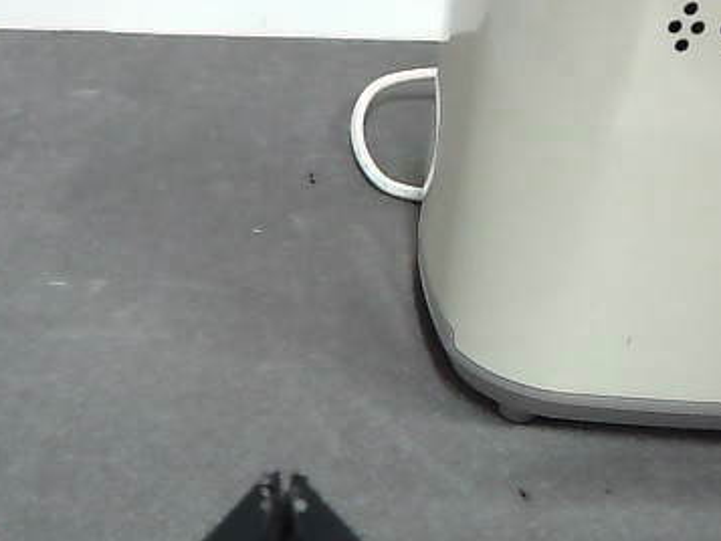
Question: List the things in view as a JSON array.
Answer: ["beige appliance", "white curved loop", "dark gripper tips", "grey surface"]

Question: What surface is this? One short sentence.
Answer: It is a flat, mottled grey surface with a few small specks.

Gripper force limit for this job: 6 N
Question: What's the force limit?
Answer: 6 N

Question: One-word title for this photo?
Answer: Appliance

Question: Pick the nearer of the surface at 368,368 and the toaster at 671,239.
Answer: The toaster at 671,239.

